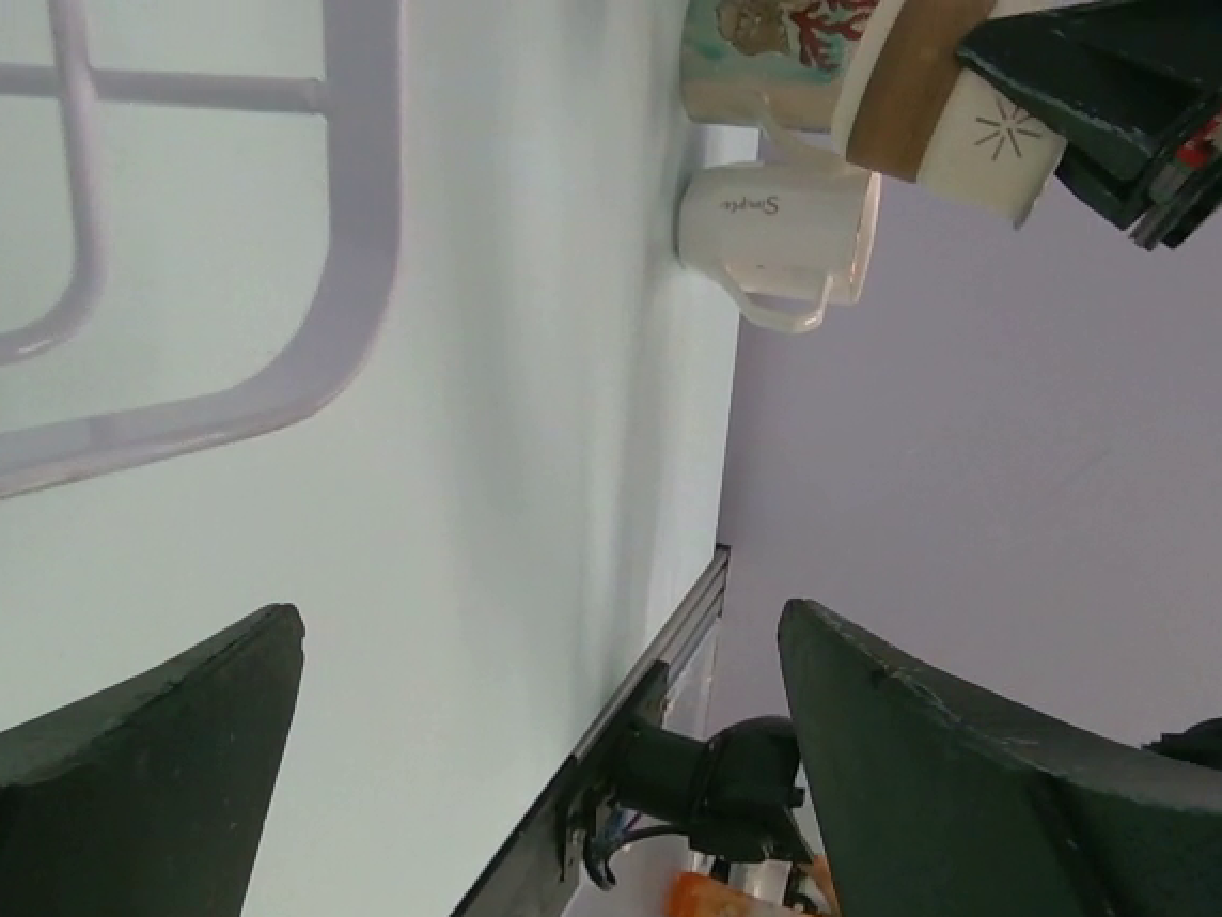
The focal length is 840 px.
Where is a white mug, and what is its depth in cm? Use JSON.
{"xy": [780, 234], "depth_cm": 49.2}
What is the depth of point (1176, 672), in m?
0.722
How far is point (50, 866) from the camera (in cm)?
7.6
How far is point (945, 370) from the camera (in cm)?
71.9
